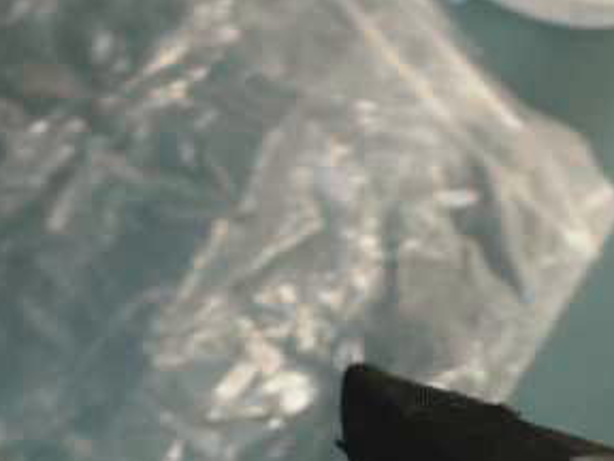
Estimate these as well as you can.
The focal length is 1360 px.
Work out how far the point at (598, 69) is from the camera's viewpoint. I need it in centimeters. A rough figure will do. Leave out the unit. 39
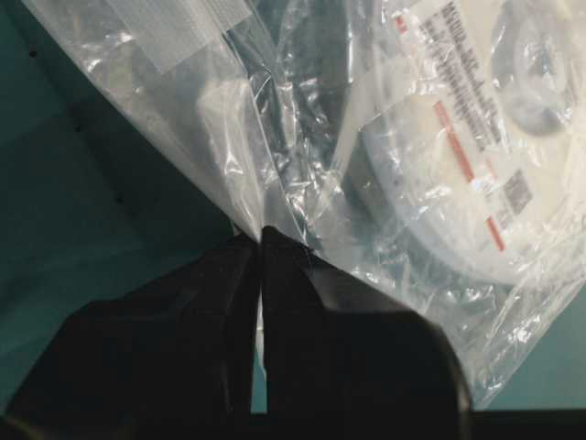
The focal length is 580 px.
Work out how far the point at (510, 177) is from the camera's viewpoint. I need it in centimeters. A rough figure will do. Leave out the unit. 22
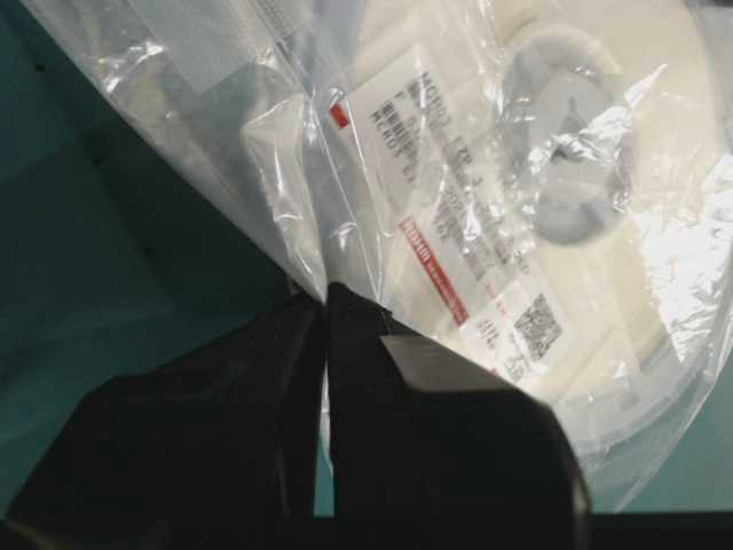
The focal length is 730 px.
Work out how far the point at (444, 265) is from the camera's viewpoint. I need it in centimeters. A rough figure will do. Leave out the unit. 18
